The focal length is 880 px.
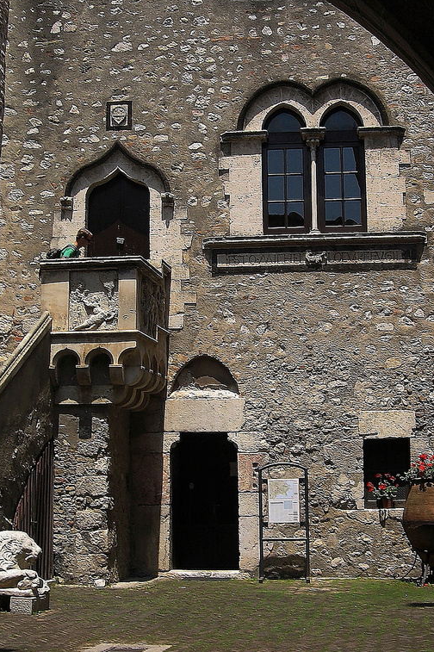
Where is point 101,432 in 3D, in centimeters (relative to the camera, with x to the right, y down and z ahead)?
(-160, 148, 1219)

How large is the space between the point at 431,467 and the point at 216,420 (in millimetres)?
3774

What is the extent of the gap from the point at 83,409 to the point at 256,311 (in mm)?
3159

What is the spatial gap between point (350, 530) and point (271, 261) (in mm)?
4267

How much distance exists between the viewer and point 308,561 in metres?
12.8

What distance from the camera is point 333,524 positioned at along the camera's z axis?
12933 millimetres

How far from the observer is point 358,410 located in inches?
520

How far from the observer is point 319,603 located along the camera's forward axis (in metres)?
10.2

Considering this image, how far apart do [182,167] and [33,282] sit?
3035 mm

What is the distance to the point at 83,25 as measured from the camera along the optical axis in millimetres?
15056

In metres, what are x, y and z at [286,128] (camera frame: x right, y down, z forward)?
(1.13, -3.20, 14.35)

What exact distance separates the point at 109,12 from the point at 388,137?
5.19 metres

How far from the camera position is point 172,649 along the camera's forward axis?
23.5 feet

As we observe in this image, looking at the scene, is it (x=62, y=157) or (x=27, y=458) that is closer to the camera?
(x=27, y=458)

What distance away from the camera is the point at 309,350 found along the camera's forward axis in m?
13.4

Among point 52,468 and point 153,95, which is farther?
point 153,95

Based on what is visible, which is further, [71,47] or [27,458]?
[71,47]

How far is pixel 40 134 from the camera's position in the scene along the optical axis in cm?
1471

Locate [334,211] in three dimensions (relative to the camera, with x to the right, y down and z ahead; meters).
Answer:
(1.87, -1.82, 14.03)

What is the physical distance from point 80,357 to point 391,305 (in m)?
4.82

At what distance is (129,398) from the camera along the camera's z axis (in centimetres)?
1233
